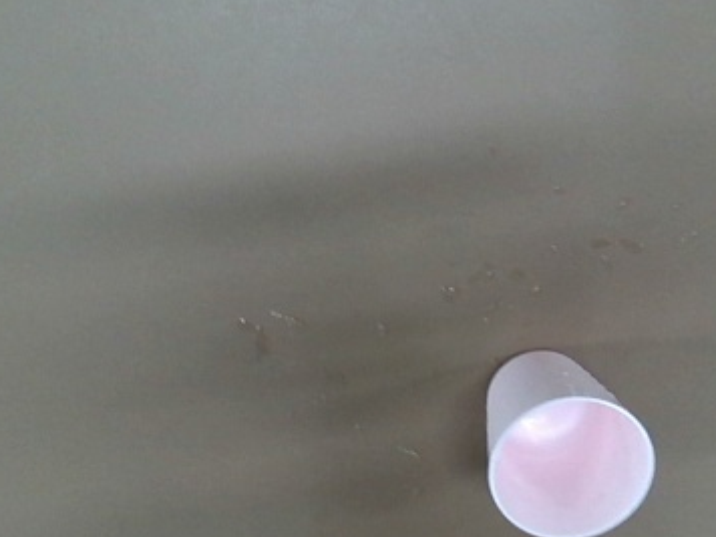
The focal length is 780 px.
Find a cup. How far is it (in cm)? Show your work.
Position in the image: (584, 483)
Opposite edges: (489, 385), (624, 520)
Apparent size = √((624 - 489)² + (520 - 385)²) = 191 px
Real size ≈ 9.4 cm
Distance = focal length × real size / apparent size = 780 × 9.4 / 191 = 38.4 cm
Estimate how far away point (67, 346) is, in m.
0.41
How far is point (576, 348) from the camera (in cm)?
42.8
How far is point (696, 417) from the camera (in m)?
0.45
